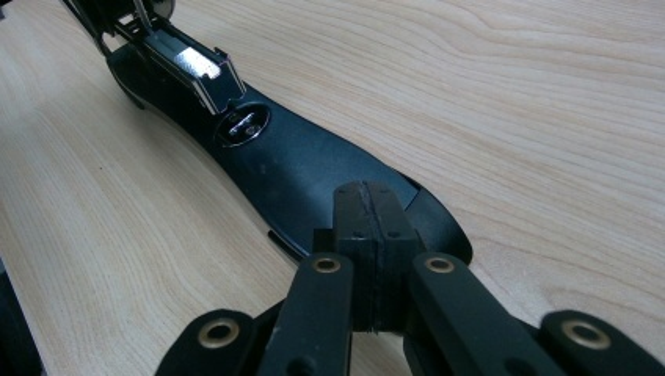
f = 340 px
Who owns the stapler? Can't tell from the photo.
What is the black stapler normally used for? Fastening sheets of paper together.
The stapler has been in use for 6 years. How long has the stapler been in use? 6 years.
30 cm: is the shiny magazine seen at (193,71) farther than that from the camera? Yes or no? No
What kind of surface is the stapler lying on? It is lying on a light surface with a wood-grain pattern.
